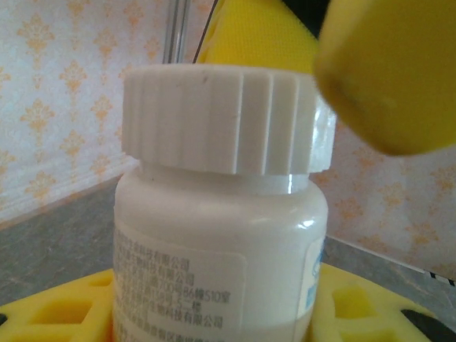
Find the true width of the ribbed white cap at (227, 119). (in cm) Leave out the unit.
Answer:
1.5
Depth estimate for the white bottle at (220, 211), please. (in cm) Leave out the unit.
Answer:
4.5
Before I go further, how long is the ribbed white cap at (227, 119), in cm? Leave out the unit.
Answer:
3.7
